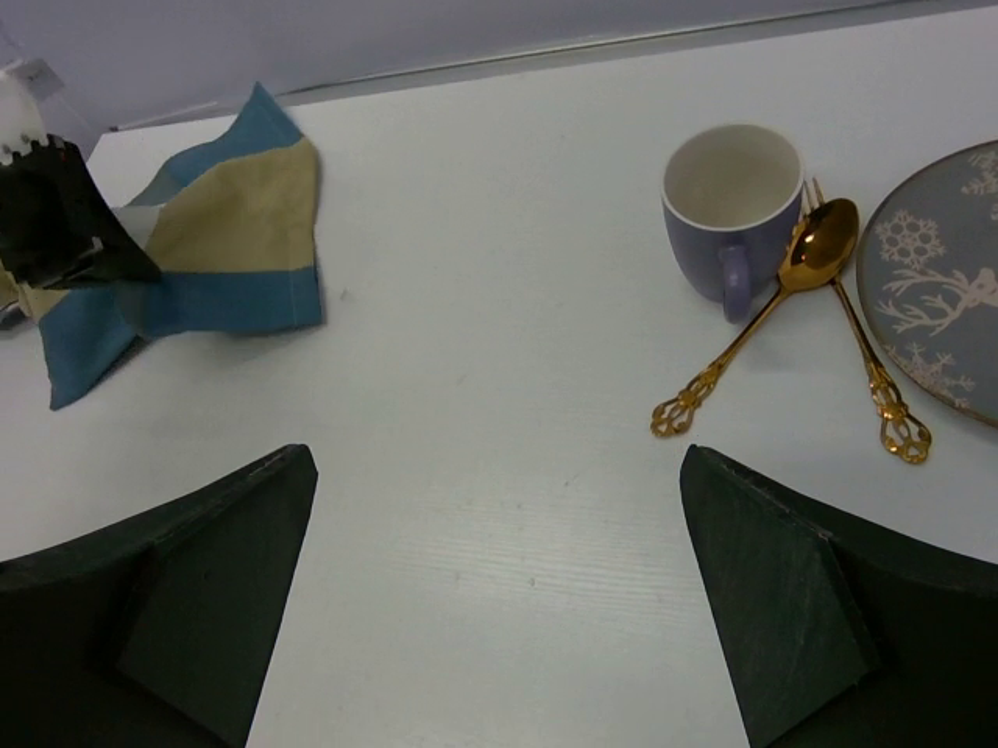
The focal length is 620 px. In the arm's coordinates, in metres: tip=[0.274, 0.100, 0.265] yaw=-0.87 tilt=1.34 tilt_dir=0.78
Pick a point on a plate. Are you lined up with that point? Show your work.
Plate: at (955, 273)
Spot straight below the gripper: (636, 593)
Offset right in the picture ≈ 0.219 m
Offset up in the picture ≈ 0.180 m
Picture right, in the arm's axes = (cos(yaw), sin(yaw)) = (cos(-0.87), sin(-0.87)) = (0.645, -0.764)
Picture up, in the arm's axes = (-sin(yaw), cos(yaw)) = (0.764, 0.645)
Move = offset right × picture right + offset up × picture up = 0.219 × (0.645, -0.764) + 0.180 × (0.764, 0.645) = (0.279, -0.051) m
Goal = tip + move = (0.274, 0.100) + (0.279, -0.051) = (0.553, 0.049) m
Length of the move = √(0.279² + (-0.051)²) = 0.284 m
Lined up (within 0.02 m)? 0.284 ≥ 0.02, so no
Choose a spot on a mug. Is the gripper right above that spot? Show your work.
Mug: at (733, 190)
Spot straight below the gripper: (636, 593)
Offset right in the picture ≈ 0.096 m
Offset up in the picture ≈ 0.237 m
Picture right, in the arm's axes = (cos(yaw), sin(yaw)) = (cos(-0.87), sin(-0.87)) = (0.645, -0.764)
Picture up, in the arm's axes = (-sin(yaw), cos(yaw)) = (0.764, 0.645)
Move = offset right × picture right + offset up × picture up = 0.096 × (0.645, -0.764) + 0.237 × (0.764, 0.645) = (0.243, 0.080) m
Goal = tip + move = (0.274, 0.100) + (0.243, 0.080) = (0.517, 0.180) m
Length of the move = √(0.243² + 0.080²) = 0.256 m
Lined up (within 0.02 m)? 0.256 ≥ 0.02, so no
